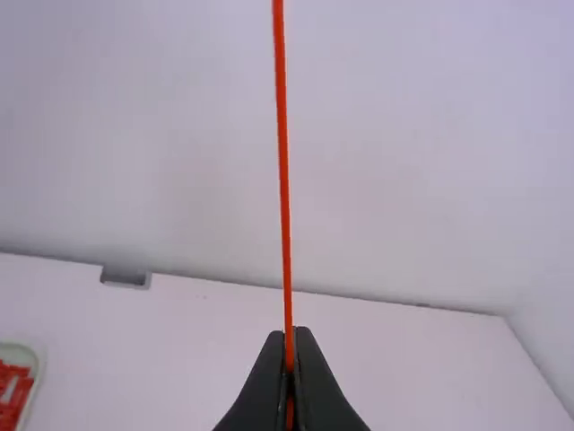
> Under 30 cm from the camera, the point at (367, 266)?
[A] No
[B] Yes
A
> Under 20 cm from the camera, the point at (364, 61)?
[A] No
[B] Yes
A
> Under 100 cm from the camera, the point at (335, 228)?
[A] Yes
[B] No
A
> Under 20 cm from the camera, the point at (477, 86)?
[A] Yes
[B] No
B
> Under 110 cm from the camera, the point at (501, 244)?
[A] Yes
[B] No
A
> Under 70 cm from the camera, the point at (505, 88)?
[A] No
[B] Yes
B
